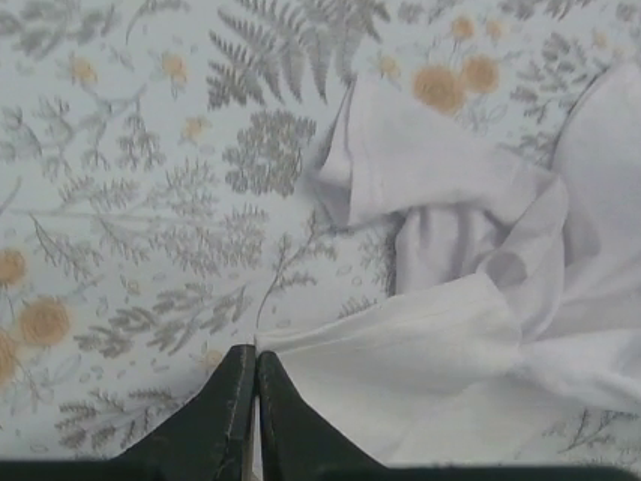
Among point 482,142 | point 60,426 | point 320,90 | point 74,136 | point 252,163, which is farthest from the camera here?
point 482,142

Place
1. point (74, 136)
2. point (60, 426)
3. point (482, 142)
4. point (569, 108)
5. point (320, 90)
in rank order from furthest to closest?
point (569, 108), point (482, 142), point (320, 90), point (74, 136), point (60, 426)

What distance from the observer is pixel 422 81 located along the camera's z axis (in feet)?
1.478

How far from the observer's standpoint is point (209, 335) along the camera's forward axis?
0.361m

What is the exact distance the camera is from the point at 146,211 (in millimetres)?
364

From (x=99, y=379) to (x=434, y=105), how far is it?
302 millimetres

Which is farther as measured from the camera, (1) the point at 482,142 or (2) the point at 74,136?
(1) the point at 482,142

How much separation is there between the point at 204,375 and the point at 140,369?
40 millimetres

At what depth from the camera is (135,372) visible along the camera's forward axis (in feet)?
1.121

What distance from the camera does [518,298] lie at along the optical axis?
1.286 ft

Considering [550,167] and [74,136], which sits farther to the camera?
[550,167]

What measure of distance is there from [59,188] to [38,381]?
116mm

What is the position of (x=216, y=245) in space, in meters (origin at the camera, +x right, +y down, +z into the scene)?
(-0.067, 0.004, 0.374)

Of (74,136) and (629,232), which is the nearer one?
(74,136)

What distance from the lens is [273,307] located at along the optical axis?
37.9 centimetres

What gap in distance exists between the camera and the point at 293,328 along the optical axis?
38.0 cm

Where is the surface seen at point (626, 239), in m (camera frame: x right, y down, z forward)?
(0.236, 0.001, 0.481)

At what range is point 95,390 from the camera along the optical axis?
33.2cm

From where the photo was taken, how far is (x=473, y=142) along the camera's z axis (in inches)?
17.80

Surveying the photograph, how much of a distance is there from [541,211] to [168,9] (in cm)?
28.8

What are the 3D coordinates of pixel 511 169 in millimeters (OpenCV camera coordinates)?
(134, -50, 438)

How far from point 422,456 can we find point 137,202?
0.236 meters

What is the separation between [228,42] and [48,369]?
0.796ft
